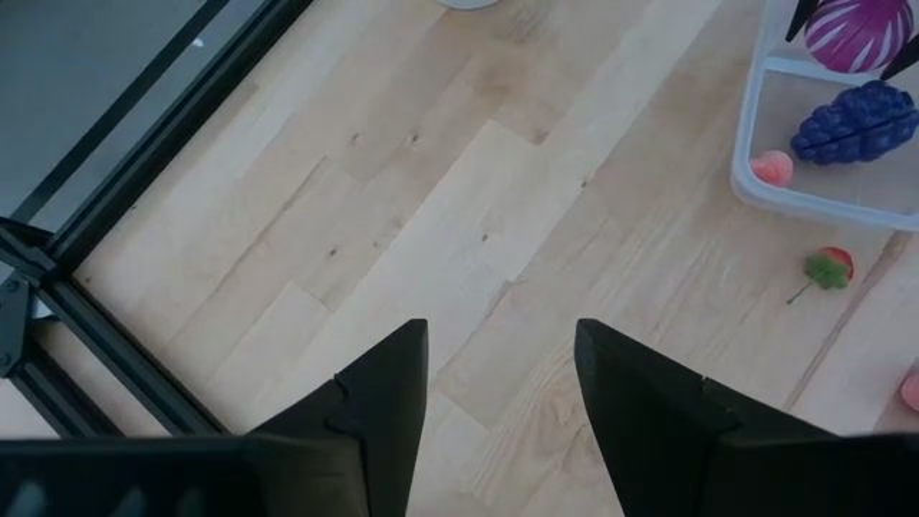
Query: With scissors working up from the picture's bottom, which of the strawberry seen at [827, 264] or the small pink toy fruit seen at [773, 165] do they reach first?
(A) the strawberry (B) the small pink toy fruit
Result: A
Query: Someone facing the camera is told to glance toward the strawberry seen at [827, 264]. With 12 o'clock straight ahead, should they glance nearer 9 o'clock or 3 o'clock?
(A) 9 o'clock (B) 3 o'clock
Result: A
